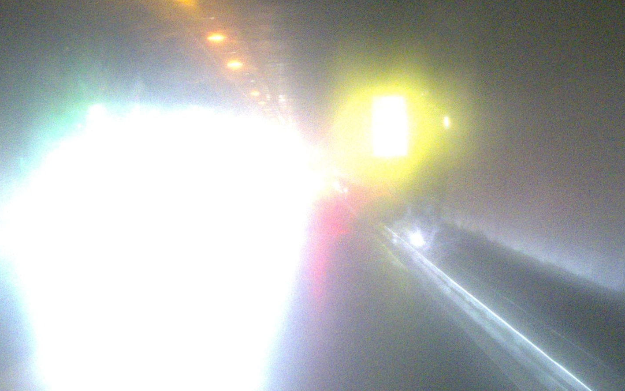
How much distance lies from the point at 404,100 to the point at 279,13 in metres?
7.45

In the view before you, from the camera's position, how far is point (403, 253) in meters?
74.2

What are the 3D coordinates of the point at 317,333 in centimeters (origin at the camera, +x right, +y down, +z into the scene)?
(26, 670, 7404)

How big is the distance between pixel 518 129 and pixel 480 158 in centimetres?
229

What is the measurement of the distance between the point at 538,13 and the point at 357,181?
11944 millimetres

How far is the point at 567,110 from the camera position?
240ft

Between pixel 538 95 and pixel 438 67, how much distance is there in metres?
5.08

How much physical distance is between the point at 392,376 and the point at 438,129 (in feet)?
40.0

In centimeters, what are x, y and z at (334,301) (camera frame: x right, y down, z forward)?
(106, 517, 7414)

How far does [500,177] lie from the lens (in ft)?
242

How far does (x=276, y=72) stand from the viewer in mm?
73996

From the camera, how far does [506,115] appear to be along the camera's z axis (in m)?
73.7

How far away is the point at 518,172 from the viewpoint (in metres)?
73.6

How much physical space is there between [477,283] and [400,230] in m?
4.57

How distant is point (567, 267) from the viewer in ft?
59.5

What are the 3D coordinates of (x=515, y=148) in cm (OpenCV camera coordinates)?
(991, -225, 7368)

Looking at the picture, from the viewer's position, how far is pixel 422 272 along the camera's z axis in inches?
2917

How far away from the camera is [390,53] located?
73973mm
